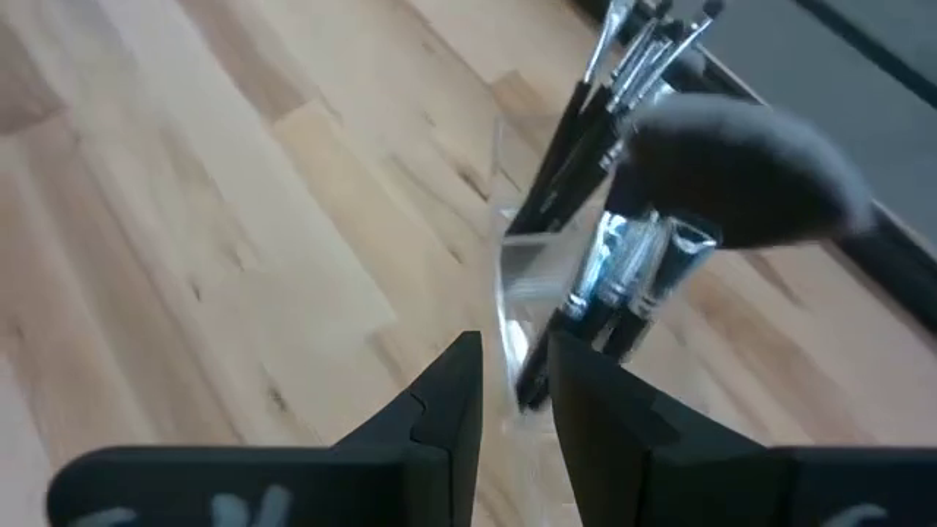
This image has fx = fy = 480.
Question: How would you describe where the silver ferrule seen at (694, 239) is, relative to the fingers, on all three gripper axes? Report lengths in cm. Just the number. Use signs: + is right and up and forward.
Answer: 6.5, 0.8, 5.7

